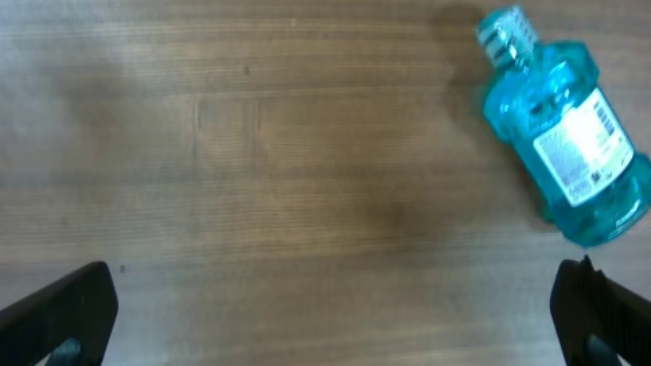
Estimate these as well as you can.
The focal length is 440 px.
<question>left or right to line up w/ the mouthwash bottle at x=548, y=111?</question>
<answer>Right, judging by the image.</answer>
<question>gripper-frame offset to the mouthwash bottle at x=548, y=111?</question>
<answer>The gripper should go 5.2 in to the right, 1.4 in down and 7.0 in forward.</answer>
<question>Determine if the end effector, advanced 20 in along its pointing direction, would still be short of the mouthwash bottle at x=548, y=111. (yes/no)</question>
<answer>no</answer>
